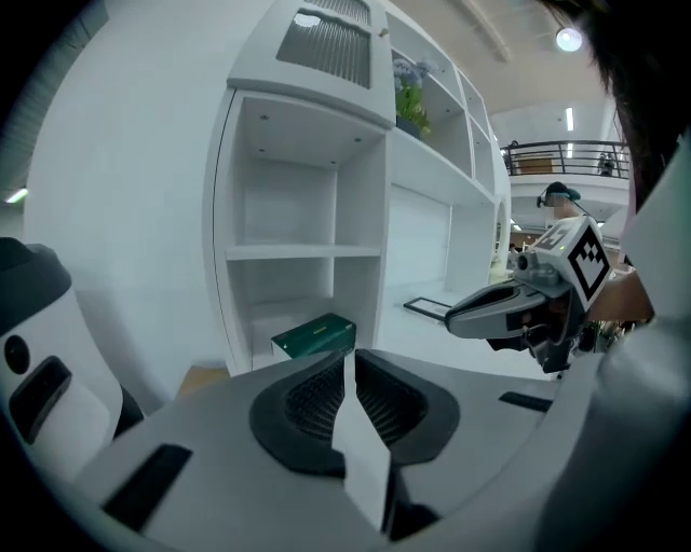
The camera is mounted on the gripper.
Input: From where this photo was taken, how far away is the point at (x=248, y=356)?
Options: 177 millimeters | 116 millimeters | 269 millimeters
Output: 269 millimeters
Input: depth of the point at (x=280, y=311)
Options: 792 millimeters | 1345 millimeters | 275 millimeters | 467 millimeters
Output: 467 millimeters
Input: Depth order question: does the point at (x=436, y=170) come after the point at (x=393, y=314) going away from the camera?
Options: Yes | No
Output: No
